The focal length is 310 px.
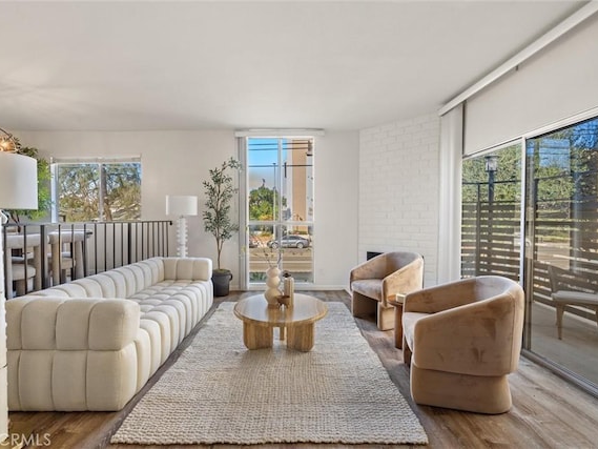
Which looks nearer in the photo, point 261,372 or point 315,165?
point 261,372

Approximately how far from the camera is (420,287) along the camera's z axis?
3.43 meters

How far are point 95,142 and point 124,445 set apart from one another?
15.6 ft

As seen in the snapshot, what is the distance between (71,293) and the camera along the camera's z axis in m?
2.27

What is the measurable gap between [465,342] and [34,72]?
4239mm

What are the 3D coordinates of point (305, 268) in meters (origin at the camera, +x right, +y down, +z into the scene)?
(0.10, 0.74, 5.12)

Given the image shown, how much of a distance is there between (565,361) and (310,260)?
3292 mm

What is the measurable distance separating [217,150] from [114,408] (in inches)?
151

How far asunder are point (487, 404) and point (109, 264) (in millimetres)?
5171

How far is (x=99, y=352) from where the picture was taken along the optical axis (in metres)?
1.82

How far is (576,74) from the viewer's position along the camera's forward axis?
2.24 m

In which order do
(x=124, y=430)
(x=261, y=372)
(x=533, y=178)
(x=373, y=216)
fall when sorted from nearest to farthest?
(x=124, y=430)
(x=261, y=372)
(x=533, y=178)
(x=373, y=216)

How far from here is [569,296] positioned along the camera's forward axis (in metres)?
2.43

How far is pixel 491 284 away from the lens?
2.27 m

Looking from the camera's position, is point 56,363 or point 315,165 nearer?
point 56,363

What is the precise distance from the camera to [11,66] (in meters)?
2.73

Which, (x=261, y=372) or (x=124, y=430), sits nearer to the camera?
(x=124, y=430)

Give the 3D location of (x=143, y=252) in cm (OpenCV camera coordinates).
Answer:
(-241, 44, 465)

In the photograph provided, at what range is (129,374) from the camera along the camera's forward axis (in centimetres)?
187

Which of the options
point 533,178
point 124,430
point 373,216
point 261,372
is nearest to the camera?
point 124,430

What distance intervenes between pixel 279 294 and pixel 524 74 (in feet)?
9.51

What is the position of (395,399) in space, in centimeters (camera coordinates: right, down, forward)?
(63, 113, 200)

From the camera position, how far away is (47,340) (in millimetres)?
1820
